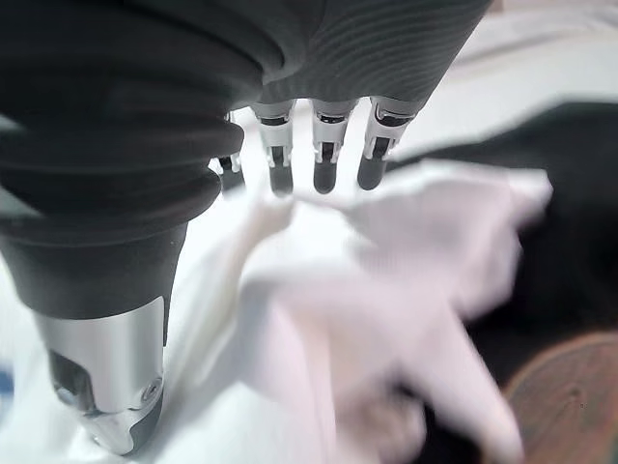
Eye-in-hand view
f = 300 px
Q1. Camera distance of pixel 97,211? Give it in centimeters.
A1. Approximately 5.0 cm.

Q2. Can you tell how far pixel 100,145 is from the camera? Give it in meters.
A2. Around 0.045 m.

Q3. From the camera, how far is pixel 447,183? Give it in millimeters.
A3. I'd say 160 mm.

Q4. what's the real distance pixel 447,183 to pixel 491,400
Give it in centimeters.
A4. approx 10.3 cm

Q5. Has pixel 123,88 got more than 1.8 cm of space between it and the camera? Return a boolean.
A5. true

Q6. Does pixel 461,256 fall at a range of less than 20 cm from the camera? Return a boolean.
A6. true

